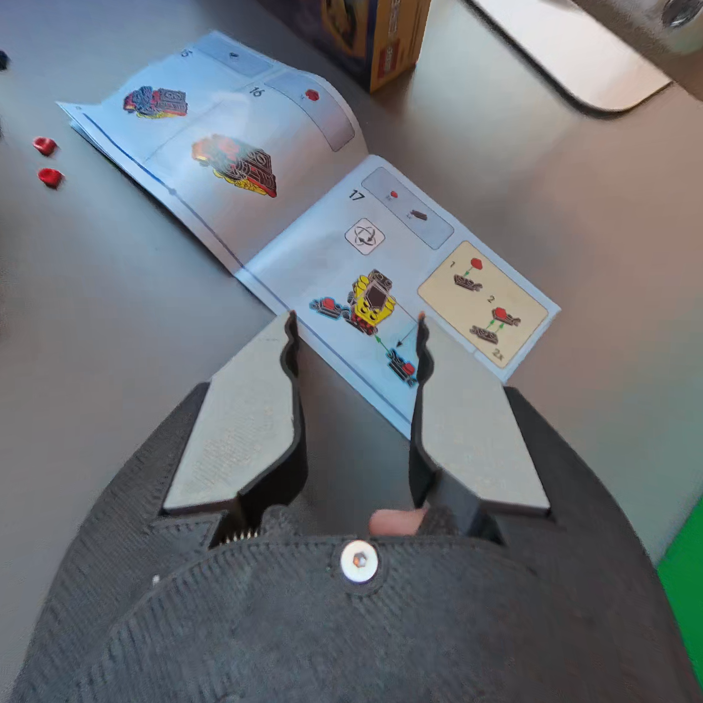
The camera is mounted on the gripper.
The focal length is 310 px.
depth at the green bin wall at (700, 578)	11.7 cm
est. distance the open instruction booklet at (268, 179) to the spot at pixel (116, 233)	8.2 cm
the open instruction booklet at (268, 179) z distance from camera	15.1 cm
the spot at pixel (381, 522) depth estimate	12.9 cm
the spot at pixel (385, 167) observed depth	17.2 cm
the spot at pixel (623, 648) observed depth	4.3 cm
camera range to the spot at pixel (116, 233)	15.8 cm
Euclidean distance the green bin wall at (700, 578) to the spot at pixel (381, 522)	12.3 cm
